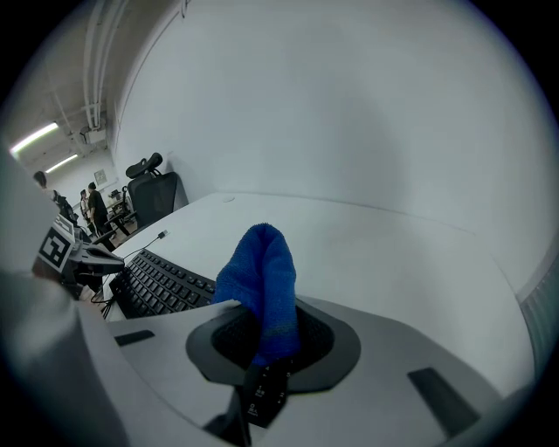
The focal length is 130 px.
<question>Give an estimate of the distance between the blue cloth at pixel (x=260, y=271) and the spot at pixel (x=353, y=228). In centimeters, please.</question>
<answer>About 25.6 centimeters.</answer>
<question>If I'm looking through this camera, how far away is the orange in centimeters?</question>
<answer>Not found.</answer>
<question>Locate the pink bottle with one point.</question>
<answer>No pink bottle visible.</answer>
